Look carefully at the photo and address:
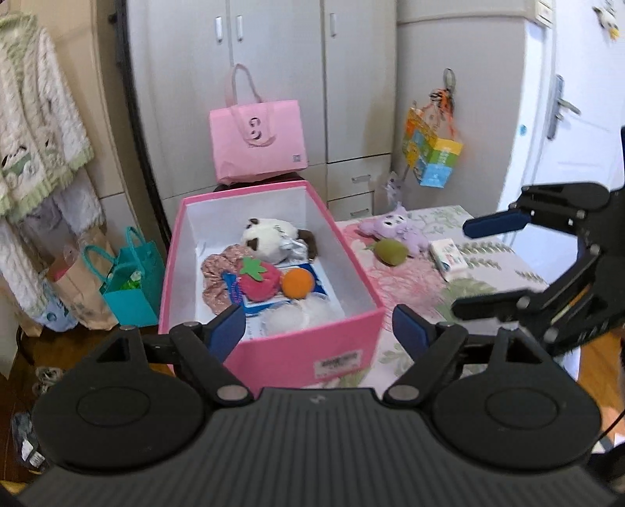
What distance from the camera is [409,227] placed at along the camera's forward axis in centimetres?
49.5

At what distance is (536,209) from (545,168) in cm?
87.8

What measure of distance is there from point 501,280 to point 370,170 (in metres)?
1.01

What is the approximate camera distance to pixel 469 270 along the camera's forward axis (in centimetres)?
44.4

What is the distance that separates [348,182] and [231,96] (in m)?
0.65

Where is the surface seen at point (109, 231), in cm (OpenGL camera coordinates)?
(-93.8, 3.9, -108.6)

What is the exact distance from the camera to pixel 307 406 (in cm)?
5.4

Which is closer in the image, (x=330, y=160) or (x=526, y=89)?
(x=526, y=89)

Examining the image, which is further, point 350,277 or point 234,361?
point 350,277

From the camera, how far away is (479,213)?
0.89m

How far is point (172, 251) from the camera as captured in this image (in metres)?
0.32

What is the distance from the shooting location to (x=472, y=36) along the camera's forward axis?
2.196 feet

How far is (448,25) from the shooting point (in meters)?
0.75

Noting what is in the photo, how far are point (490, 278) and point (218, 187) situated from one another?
0.94m

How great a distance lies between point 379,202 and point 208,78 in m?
0.95

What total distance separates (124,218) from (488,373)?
1364 mm

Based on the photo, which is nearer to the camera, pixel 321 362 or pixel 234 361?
pixel 234 361

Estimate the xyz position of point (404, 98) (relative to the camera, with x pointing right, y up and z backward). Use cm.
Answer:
(39.3, 63.1, -114.5)

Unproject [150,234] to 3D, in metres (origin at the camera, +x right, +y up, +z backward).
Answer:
(-0.777, 0.025, -1.224)

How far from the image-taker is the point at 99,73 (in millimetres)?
731

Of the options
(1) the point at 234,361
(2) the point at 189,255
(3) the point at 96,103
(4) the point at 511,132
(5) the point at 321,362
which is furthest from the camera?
(3) the point at 96,103

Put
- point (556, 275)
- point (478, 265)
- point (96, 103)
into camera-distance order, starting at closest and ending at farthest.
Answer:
point (478, 265) → point (96, 103) → point (556, 275)

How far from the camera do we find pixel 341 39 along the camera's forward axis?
0.94m
